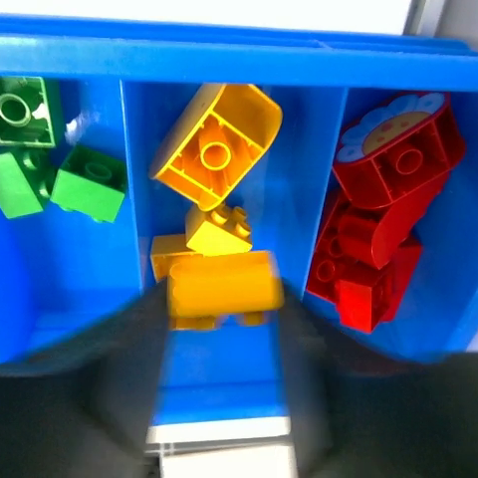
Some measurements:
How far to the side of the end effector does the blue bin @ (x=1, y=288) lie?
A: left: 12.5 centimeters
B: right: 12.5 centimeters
A
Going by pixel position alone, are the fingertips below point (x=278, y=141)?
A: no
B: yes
B
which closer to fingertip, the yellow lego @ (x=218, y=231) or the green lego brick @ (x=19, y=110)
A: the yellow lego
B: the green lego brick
A
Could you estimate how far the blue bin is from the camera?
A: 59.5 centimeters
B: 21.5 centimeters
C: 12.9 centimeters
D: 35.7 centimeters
B
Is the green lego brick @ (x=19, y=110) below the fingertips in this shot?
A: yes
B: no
B
